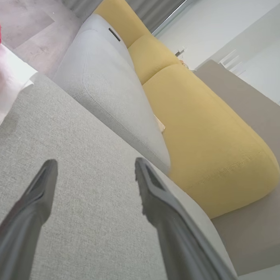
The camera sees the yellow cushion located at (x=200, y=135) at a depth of 998 mm.
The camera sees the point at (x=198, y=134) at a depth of 1007 mm.
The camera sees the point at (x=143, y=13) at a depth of 3395 mm.
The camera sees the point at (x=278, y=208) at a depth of 931 mm.
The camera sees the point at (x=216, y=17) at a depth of 2338 mm.
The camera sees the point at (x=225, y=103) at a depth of 1151 mm.
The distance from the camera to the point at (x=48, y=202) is 78 mm.
